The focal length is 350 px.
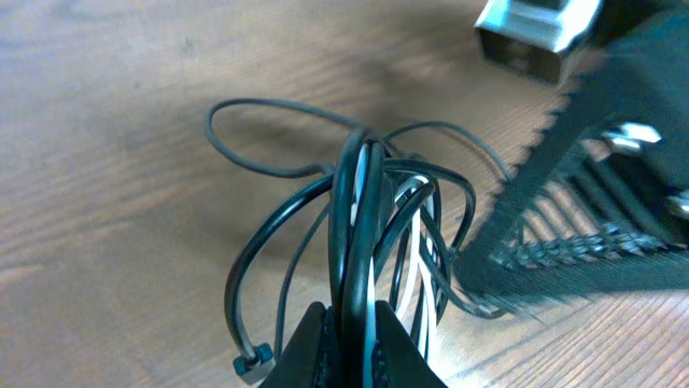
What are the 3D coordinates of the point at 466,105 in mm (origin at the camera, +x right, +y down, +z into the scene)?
(129, -97, 376)

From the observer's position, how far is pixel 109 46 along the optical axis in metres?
0.35

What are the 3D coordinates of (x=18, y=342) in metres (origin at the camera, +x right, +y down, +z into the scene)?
(-0.246, 0.110, 0.259)

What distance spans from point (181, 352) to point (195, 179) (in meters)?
0.14

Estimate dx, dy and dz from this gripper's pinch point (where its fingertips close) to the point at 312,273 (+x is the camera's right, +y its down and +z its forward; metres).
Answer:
(-0.029, 0.033, 0.204)

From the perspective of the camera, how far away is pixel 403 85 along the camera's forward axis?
37.5 centimetres

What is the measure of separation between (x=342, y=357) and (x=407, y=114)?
315 millimetres

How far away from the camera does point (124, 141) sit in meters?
0.32

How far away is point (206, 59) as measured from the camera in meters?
0.36

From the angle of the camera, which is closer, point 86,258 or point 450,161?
point 86,258

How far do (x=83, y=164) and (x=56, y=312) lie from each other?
0.12 meters

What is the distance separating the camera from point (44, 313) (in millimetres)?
267

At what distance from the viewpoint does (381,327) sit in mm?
76

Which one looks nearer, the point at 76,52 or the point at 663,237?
the point at 663,237

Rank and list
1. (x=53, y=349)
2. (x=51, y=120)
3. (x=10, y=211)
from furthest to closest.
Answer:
(x=51, y=120) > (x=10, y=211) > (x=53, y=349)

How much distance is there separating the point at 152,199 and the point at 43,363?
0.461ft

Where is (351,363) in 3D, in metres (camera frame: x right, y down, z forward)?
(0.001, 0.038, 0.079)

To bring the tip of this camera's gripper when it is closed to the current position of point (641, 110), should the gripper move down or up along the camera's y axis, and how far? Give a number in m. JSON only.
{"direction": "up", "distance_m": 0.054}

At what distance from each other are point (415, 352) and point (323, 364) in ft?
0.07

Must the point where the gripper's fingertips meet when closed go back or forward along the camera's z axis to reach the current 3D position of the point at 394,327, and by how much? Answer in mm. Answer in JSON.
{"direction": "back", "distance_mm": 19}

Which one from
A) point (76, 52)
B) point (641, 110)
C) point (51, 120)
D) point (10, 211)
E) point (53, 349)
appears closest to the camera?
point (641, 110)

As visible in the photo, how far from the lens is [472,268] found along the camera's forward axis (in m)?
0.11

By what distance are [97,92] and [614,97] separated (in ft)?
1.31

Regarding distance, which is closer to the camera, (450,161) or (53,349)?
(53,349)

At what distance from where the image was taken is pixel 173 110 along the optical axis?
335 mm

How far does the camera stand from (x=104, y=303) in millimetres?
274

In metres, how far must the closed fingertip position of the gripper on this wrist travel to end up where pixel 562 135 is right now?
0.08
